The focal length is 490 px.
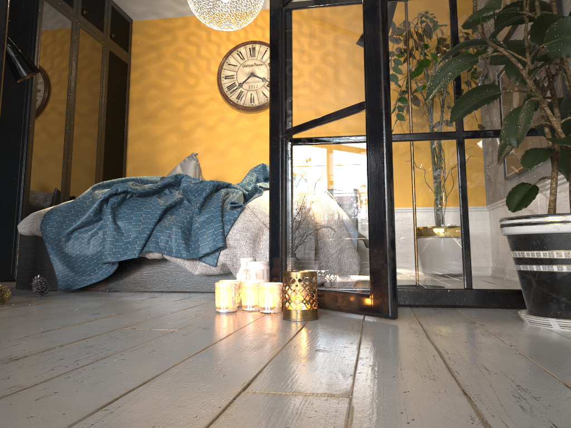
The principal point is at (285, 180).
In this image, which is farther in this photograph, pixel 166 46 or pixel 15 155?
pixel 166 46

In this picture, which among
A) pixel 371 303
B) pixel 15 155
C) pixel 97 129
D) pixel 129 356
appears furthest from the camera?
pixel 97 129

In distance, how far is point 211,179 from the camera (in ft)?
15.8

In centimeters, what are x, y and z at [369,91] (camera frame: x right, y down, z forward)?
(26, -28, 153)

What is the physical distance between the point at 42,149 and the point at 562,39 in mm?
3538

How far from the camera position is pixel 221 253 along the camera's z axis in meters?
2.32

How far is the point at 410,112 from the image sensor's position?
6.26 ft

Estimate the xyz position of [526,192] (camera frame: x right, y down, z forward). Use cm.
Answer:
(72, 4, 147)

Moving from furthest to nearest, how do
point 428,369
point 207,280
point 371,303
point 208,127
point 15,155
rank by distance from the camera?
point 208,127
point 15,155
point 207,280
point 371,303
point 428,369

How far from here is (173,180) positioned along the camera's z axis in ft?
9.02

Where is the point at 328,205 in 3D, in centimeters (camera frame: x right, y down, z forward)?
(15, 9, 168)

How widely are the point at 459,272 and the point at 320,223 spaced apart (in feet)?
1.81

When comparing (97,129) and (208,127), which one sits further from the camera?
(208,127)

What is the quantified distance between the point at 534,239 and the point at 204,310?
107 cm

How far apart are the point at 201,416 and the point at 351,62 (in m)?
1.28

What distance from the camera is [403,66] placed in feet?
6.37

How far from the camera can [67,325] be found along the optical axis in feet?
4.46

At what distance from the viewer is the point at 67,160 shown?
4011mm

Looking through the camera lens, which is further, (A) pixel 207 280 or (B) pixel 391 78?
(A) pixel 207 280

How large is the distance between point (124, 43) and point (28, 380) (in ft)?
15.5

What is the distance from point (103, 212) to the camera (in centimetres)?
255

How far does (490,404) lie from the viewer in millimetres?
649

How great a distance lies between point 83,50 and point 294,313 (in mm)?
3680
